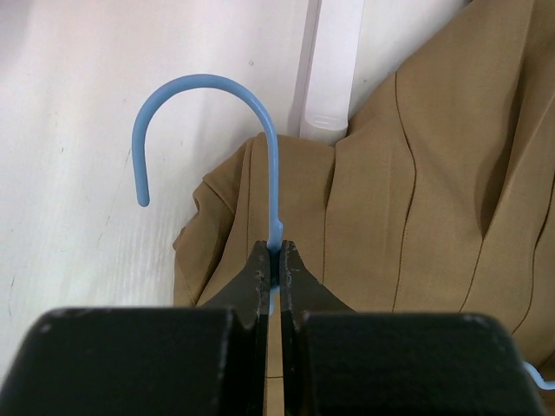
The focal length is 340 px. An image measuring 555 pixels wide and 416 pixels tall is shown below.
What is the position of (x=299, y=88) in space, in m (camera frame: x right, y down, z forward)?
(0.013, -0.081, 0.234)

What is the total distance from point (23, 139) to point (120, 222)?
85mm

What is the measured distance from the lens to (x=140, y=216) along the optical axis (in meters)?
0.225

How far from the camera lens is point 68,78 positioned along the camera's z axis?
22.5 centimetres

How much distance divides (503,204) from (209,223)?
176 mm

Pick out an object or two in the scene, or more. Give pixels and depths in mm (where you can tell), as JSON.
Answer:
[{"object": "skirt", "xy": [408, 173], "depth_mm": 197}, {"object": "hook", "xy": [208, 82]}]

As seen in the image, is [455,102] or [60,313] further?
[455,102]

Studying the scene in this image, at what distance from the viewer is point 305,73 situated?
0.233 metres

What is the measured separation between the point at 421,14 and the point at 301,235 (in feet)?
0.618

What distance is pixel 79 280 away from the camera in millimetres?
223

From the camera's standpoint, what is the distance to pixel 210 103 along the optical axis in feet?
0.751

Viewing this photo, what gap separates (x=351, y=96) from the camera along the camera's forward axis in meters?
0.241

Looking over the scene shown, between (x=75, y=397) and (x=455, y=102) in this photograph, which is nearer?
(x=75, y=397)

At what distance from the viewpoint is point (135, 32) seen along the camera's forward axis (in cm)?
23.0

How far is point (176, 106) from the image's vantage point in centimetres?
22.7

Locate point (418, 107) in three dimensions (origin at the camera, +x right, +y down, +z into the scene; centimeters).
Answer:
(8.5, -6.1, 20.8)

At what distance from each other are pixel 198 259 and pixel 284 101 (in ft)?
0.397

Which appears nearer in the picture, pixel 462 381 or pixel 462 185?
pixel 462 381
